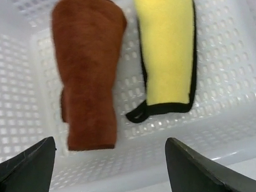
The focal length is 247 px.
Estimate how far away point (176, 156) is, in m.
0.126
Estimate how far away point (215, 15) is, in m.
0.308
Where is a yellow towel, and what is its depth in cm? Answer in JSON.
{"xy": [166, 36], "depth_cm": 26.2}
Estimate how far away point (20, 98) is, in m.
0.300
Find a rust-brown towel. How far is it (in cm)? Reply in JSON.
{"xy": [88, 66], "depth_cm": 26.2}
